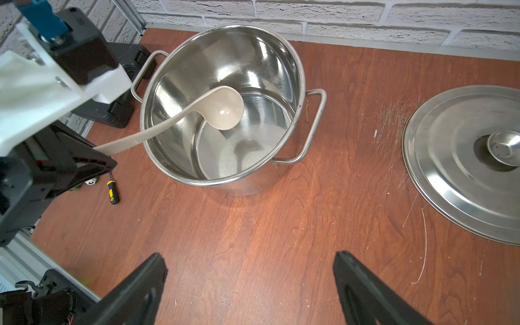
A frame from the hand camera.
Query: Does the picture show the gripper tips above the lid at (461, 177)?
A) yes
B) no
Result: B
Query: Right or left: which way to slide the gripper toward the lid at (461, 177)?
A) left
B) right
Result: B
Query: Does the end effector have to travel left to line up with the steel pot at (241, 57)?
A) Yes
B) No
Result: A
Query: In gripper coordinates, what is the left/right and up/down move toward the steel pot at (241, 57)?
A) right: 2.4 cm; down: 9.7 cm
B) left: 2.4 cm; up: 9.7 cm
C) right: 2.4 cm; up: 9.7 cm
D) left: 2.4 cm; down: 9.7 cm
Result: B
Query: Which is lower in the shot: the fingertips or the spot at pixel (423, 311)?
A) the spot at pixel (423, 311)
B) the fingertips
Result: A
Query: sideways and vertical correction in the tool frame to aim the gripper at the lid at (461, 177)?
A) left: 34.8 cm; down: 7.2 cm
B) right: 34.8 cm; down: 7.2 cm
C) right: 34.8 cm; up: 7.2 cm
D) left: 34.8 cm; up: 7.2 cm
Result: B
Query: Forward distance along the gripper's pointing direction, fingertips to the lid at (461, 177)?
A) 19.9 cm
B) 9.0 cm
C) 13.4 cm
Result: A
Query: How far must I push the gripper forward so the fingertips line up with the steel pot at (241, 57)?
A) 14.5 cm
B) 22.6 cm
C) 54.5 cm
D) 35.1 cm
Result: D
